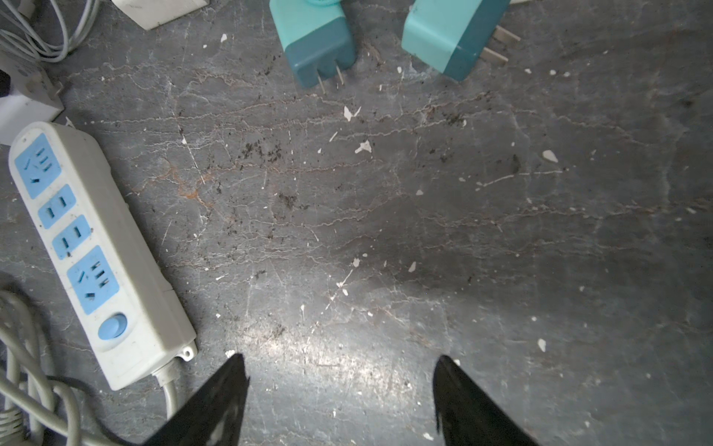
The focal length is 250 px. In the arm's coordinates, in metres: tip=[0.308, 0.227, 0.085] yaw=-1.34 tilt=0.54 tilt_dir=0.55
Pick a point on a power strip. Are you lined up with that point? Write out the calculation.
Power strip: at (137, 327)
Where the gripper would land: (359, 307)
Offset right in the image ≈ -0.142 m
Offset up in the image ≈ -0.011 m
Image right, in the arm's axes = (cos(yaw), sin(yaw)) = (cos(-1.34), sin(-1.34)) = (0.229, -0.973)
Image up, in the arm's axes = (-sin(yaw), cos(yaw)) = (0.973, 0.229)
Move = offset right × image right + offset up × image up = -0.142 × (0.229, -0.973) + (-0.011) × (0.973, 0.229) = (-0.043, 0.136) m
Goal = tip + move = (0.308, 0.227) + (-0.043, 0.136) = (0.265, 0.363) m
Distance to move = √((-0.043)² + 0.136²) = 0.143 m
Lined up (within 0.02 m)? 0.143 ≥ 0.02, so no
